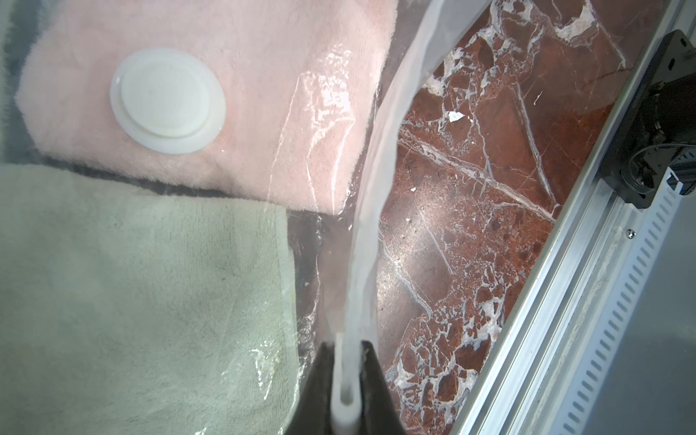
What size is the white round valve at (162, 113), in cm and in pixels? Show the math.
Actual size ≈ 4.8 cm
Edges: (149, 148), (187, 53)
Size in the image = sqrt((187 - 149)^2 + (148 - 53)^2) = 102 px
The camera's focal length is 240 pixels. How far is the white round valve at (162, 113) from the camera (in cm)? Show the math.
Depth = focal length * actual size / size in the image = 240 * 4.8 / 102 = 11.3 cm
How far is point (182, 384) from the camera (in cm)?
13.9
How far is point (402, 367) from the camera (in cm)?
21.0
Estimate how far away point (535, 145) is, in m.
0.248
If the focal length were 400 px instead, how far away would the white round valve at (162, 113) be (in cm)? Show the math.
Depth = focal length * actual size / size in the image = 400 * 4.8 / 102 = 18.8 cm
